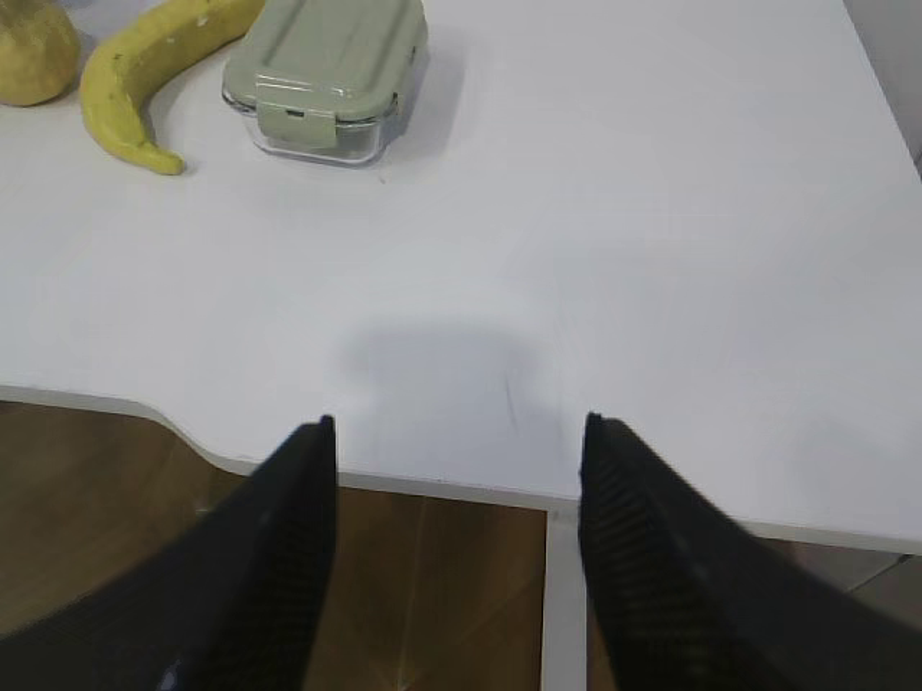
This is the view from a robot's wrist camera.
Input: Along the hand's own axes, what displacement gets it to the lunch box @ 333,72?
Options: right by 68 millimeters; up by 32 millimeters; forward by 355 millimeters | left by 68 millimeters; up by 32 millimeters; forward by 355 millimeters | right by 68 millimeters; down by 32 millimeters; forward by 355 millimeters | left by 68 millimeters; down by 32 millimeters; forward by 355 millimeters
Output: left by 68 millimeters; up by 32 millimeters; forward by 355 millimeters
